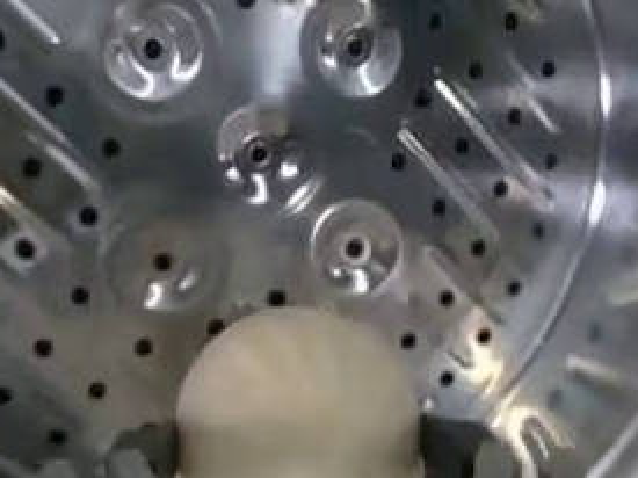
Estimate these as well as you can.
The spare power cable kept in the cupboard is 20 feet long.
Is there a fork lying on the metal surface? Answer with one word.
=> No
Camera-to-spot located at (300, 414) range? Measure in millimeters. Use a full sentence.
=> The photo places the spot located at (300, 414) at a depth of 225 millimeters.
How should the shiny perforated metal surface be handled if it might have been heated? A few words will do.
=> Let it cool before touching
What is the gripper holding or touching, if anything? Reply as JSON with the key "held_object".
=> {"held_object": "smooth, rounded, cream-coloured object"}
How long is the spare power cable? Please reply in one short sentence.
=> The spare power cable is 20 feet long.
